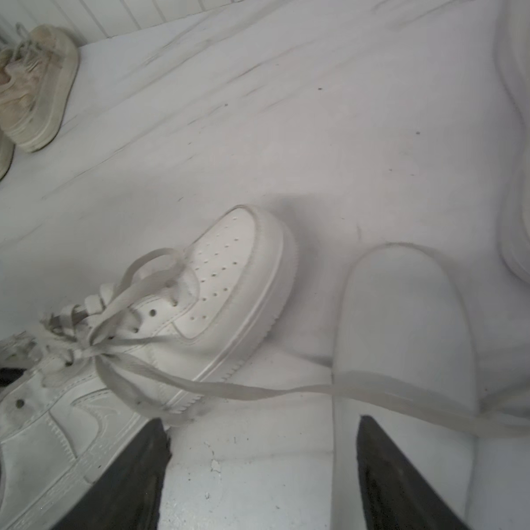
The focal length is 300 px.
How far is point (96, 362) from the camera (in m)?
0.169
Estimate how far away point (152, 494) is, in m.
0.083
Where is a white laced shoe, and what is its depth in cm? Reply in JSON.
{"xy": [184, 321], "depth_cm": 18.3}
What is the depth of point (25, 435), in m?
0.164
